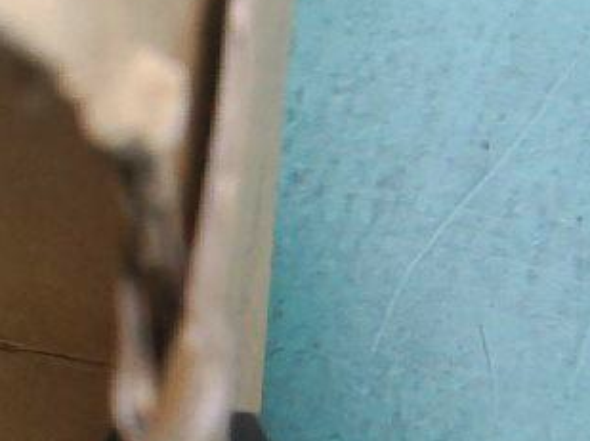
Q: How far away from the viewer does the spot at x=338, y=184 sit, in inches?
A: approx. 10.6 inches
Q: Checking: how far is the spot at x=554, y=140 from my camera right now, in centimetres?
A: approx. 27.0 centimetres
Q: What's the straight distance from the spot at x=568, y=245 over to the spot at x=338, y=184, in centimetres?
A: approx. 6.2 centimetres
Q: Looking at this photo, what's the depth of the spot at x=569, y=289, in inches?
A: approx. 10.2 inches
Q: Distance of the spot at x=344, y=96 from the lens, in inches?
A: approx. 10.8 inches
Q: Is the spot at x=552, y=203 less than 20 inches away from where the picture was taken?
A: yes
